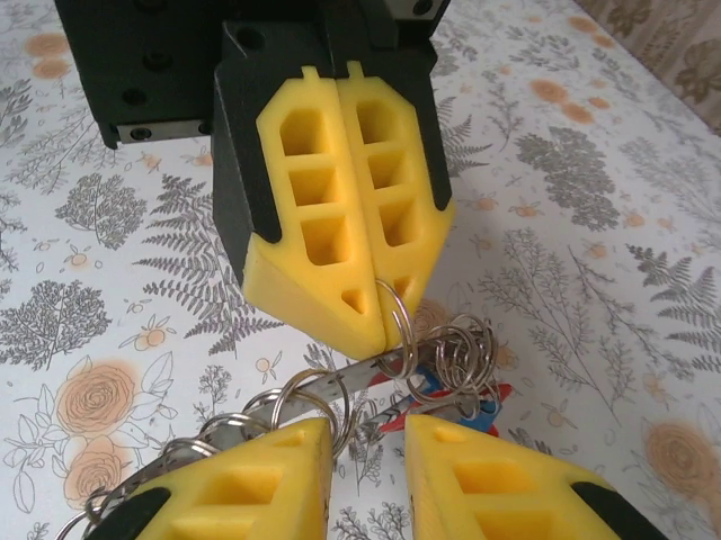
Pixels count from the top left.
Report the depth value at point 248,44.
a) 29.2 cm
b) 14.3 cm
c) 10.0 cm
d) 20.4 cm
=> c)
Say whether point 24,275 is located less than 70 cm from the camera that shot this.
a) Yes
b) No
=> a)
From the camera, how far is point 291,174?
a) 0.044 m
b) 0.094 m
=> b)
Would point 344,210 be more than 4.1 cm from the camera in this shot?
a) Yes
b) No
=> a)
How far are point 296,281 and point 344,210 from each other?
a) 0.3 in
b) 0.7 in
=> b)
